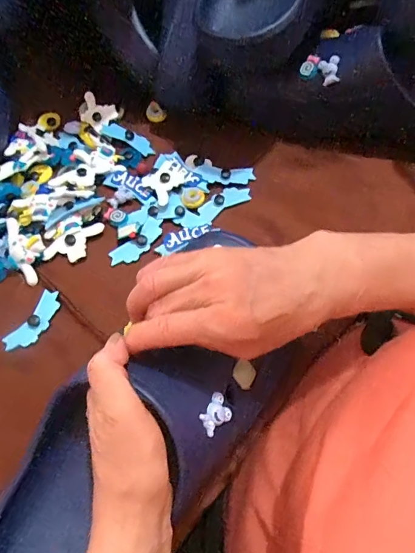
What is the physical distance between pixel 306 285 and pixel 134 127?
1.091ft

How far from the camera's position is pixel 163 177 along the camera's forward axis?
1.492ft

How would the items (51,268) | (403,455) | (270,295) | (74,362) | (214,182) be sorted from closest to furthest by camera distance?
1. (403,455)
2. (270,295)
3. (74,362)
4. (51,268)
5. (214,182)

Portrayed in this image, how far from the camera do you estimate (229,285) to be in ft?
0.80

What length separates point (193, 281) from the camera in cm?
25.5

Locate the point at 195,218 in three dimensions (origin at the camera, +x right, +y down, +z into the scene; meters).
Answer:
(-0.012, -0.059, 0.444)

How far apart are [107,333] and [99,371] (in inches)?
5.61

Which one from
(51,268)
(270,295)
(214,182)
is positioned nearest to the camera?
(270,295)

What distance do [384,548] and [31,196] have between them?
40.3 cm

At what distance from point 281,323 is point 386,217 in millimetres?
289

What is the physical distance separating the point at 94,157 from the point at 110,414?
1.029 ft

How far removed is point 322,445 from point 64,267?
278mm

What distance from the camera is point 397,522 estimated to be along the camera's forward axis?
0.19 m

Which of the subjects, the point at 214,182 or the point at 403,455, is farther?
the point at 214,182

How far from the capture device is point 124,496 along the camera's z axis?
0.23 metres

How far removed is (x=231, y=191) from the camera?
460mm

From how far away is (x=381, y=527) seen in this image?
0.19 m

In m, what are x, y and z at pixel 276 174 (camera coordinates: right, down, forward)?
(0.077, -0.114, 0.489)

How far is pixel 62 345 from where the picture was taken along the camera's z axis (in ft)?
1.26

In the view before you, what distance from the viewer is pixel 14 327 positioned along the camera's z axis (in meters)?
0.39

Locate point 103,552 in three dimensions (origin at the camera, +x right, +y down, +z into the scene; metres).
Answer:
(-0.054, 0.144, 0.228)

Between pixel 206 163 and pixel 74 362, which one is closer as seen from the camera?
pixel 74 362

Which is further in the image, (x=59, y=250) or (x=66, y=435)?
(x=59, y=250)
